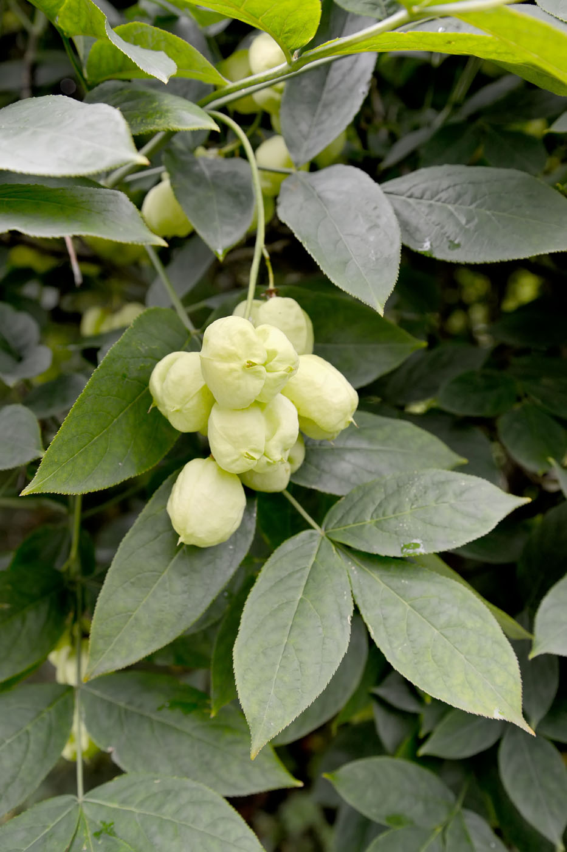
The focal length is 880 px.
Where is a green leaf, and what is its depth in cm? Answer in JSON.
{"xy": [292, 633], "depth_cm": 28.1}
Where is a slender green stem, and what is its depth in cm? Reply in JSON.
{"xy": [258, 207], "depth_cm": 31.1}
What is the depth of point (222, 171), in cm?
34.7
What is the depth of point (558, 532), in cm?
39.0
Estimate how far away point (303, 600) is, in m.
0.291
